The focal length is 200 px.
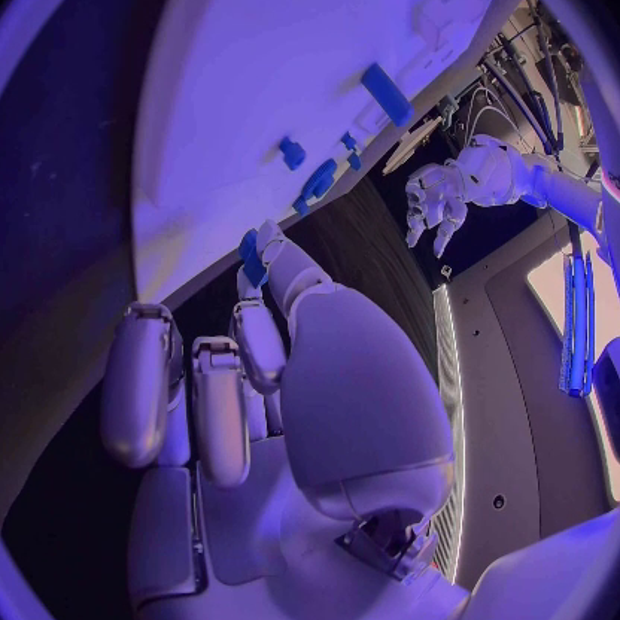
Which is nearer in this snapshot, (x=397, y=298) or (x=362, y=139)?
(x=362, y=139)

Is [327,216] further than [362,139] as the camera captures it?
Yes

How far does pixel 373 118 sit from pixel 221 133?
0.220 metres

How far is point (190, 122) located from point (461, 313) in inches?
108.82

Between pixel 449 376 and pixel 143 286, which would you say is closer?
pixel 143 286

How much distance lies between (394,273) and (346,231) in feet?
2.180

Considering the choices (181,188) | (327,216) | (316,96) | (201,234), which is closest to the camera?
(181,188)

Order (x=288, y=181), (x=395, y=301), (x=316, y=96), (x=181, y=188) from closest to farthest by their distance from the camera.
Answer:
(x=181, y=188)
(x=316, y=96)
(x=288, y=181)
(x=395, y=301)

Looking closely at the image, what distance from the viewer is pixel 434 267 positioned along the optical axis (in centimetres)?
259.3

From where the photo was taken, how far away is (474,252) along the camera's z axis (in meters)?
2.224

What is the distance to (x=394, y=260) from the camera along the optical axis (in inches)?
72.98

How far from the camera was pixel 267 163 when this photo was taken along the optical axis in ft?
0.363

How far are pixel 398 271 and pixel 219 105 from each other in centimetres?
200.2

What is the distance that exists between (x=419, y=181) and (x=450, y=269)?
287.7 centimetres

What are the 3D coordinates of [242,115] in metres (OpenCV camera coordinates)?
(-0.026, -0.062, 0.063)

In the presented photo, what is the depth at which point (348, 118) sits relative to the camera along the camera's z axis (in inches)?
6.17

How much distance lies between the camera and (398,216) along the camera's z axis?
251.0cm

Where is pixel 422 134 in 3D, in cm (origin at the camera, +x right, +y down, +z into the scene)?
(82.6, -101.6, 113.2)

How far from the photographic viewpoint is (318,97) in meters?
0.091

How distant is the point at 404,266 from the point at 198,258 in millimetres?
2209

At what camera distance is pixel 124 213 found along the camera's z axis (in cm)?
6.3

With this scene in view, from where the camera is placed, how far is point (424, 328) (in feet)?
6.212

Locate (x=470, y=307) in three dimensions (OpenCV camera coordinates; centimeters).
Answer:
(192.5, -3.6, 198.8)
